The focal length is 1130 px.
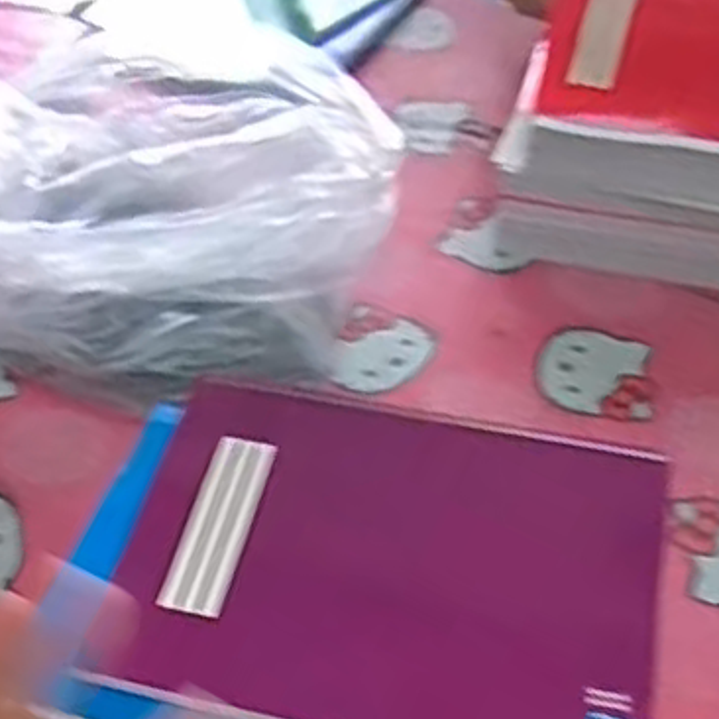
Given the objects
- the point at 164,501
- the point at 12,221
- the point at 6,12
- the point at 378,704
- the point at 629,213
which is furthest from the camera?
the point at 6,12

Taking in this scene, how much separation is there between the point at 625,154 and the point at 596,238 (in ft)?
0.198

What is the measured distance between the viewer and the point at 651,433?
71.6 cm

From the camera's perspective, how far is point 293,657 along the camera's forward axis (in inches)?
19.84

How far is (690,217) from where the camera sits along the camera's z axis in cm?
80.6

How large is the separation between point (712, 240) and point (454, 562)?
36.5cm

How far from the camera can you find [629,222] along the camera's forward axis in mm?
819

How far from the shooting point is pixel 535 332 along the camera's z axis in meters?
0.802

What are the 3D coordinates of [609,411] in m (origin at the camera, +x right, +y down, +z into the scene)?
(0.154, 0.035, 0.732)

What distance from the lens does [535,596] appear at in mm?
532

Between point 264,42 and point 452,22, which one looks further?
point 264,42

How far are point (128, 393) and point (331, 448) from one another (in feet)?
0.512

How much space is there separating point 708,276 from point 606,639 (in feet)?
1.232

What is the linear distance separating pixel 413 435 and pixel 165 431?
131 millimetres

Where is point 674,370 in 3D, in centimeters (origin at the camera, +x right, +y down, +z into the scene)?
(19.9, 1.0, 76.0)

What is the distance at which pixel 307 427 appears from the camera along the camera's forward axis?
599 mm

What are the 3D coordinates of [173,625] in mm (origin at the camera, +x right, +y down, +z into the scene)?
(-85, 123, 509)

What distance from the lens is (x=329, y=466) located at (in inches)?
22.76

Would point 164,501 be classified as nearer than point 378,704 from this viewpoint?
No

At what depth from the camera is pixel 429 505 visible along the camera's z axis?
56.8 centimetres

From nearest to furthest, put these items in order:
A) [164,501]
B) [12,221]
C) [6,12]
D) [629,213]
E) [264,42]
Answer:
[164,501] < [12,221] < [629,213] < [6,12] < [264,42]

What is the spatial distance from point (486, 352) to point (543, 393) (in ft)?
0.173

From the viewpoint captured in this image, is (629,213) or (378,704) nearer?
(378,704)
